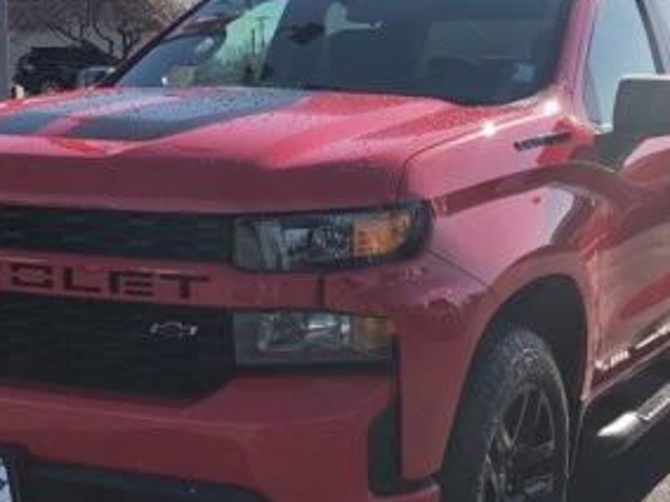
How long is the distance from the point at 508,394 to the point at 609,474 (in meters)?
2.01

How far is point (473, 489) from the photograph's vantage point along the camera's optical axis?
3107 mm

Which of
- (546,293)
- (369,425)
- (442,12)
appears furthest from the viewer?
(442,12)

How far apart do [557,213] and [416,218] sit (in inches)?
29.3

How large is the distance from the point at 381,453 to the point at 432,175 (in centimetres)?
67

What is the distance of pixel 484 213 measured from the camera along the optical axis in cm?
317

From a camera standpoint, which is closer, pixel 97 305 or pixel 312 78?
pixel 97 305

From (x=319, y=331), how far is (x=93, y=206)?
0.60 metres

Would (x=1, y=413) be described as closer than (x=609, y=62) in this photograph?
Yes

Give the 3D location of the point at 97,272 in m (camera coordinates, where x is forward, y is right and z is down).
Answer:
(2.90, -0.54, 0.05)

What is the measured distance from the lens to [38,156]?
305cm

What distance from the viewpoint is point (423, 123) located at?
333cm

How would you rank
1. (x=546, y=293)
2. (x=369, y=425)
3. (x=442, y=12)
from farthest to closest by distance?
(x=442, y=12)
(x=546, y=293)
(x=369, y=425)

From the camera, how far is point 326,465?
2.79 meters

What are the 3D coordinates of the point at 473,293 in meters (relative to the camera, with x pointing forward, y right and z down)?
(3.03, 0.33, 0.10)

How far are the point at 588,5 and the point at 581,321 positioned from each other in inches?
45.6

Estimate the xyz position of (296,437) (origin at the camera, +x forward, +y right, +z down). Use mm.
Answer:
(2766, -86, 411)

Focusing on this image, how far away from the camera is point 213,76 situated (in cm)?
443

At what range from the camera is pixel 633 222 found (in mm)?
4150

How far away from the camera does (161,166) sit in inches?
115

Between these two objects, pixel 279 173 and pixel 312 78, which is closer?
pixel 279 173

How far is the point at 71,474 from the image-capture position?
2898mm

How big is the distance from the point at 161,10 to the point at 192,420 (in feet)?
129
